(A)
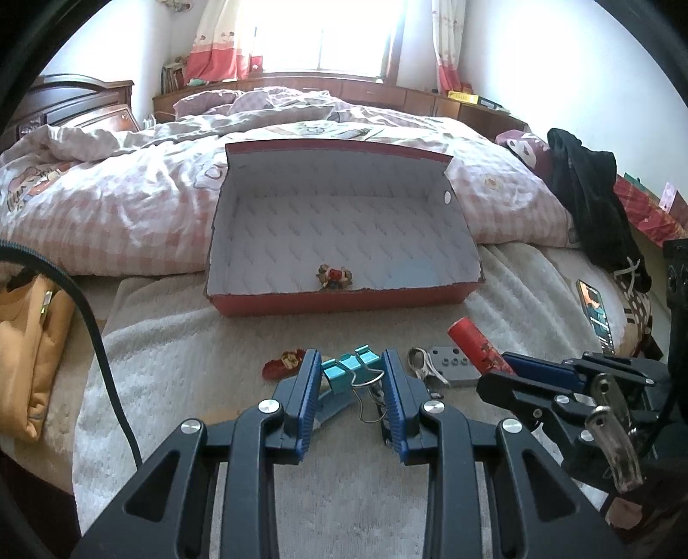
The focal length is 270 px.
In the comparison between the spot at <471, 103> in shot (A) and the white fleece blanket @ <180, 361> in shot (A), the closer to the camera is the white fleece blanket @ <180, 361> in shot (A).
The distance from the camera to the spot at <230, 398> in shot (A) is 18.8 cm.
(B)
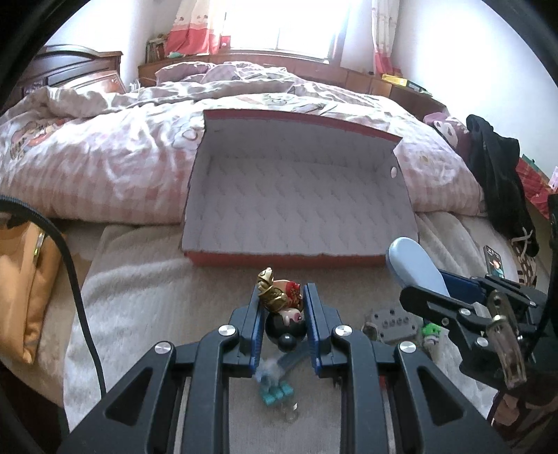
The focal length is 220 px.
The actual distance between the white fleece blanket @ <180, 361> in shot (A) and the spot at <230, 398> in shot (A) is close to 6.6 cm.
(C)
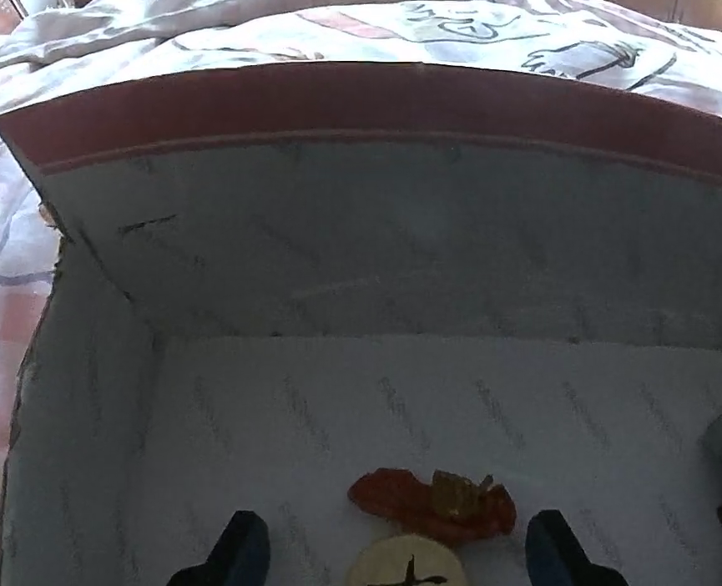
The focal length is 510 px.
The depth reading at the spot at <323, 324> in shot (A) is 25.8 cm.
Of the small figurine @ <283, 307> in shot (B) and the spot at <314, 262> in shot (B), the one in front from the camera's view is the small figurine @ <283, 307> in shot (B).
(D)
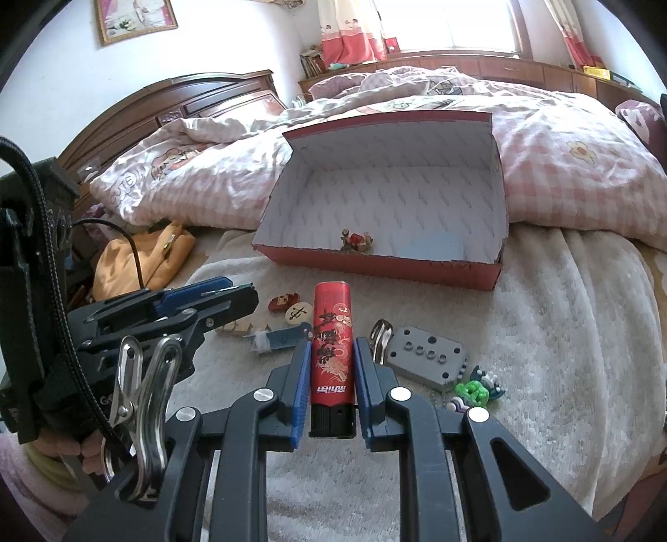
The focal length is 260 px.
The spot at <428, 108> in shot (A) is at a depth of 203.4 cm.
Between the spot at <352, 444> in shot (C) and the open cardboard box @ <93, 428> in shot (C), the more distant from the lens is the spot at <352, 444> in shot (C).
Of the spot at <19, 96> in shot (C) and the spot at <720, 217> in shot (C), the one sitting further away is the spot at <19, 96> in shot (C).
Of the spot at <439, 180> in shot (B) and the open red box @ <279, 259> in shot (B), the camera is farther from the spot at <439, 180> in shot (B).
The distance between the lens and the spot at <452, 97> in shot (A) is 198.7 cm.
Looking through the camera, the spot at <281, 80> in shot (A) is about 167.3 cm away.
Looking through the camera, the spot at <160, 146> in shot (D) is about 68.1 cm away.
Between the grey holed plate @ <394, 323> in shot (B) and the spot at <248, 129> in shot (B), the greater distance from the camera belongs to the spot at <248, 129> in shot (B).
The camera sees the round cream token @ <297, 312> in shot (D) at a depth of 25.0 cm.
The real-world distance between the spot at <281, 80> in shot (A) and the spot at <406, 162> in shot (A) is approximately 221.6 cm.
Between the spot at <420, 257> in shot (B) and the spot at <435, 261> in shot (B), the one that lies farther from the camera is the spot at <435, 261> in shot (B).
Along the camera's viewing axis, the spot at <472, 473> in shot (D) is 4.8 cm out.
